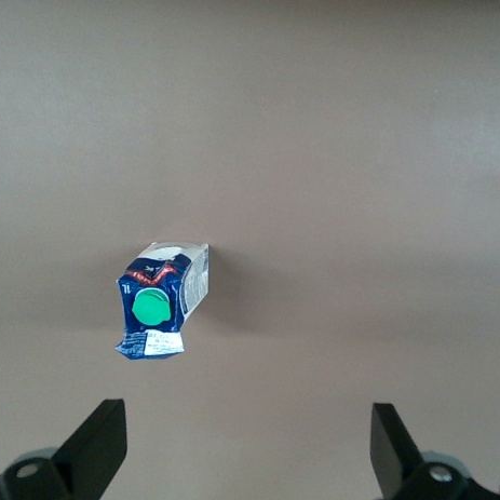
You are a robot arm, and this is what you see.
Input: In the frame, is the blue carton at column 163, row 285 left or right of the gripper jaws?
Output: left
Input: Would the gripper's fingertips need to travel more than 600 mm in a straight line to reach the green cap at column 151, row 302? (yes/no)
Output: No
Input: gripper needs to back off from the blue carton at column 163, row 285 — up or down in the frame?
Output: down
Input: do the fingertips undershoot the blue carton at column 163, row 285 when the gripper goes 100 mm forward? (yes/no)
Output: Yes
